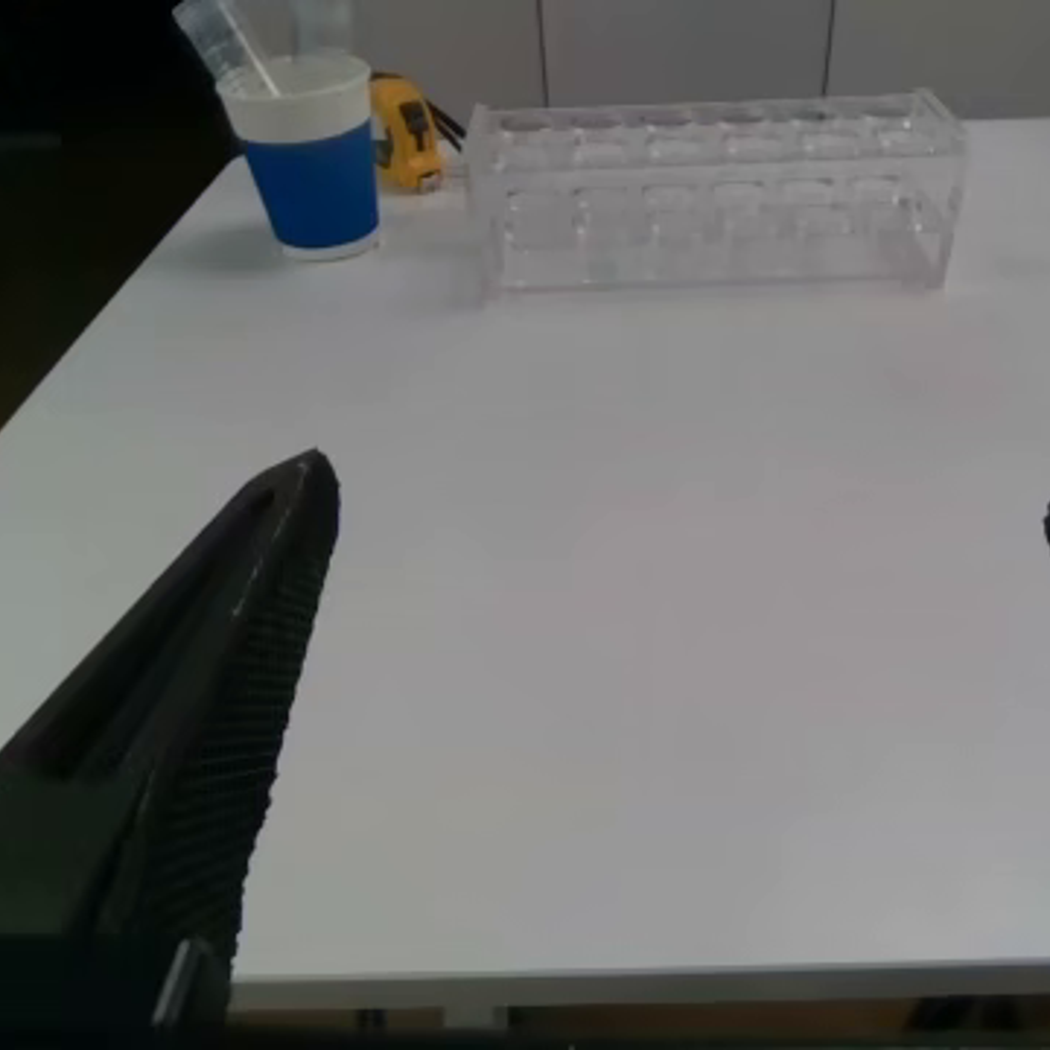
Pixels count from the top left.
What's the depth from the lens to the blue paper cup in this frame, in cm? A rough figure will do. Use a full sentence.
Looking through the camera, the blue paper cup is about 47 cm away.
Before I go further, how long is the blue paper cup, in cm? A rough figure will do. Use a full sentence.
In the real world, the longest dimension of the blue paper cup is about 10 cm.
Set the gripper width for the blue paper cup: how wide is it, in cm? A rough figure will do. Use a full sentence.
The width across the blue paper cup works out to 6 cm.
